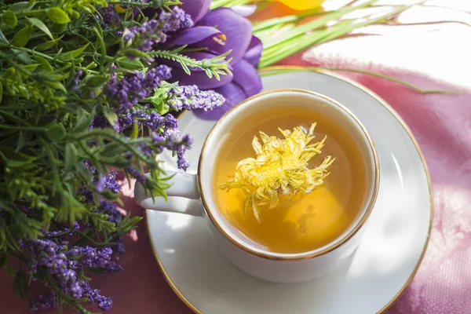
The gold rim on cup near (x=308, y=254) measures 8.3 centimeters across.
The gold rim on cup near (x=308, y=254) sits 39.2 centimeters from the camera.
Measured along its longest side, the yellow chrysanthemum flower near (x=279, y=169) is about 5.4 centimeters.
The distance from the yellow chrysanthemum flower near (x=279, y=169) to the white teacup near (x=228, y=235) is 3.9 centimeters.
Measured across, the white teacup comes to 11.6 centimeters.
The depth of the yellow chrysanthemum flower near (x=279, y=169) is 39.9 centimeters.
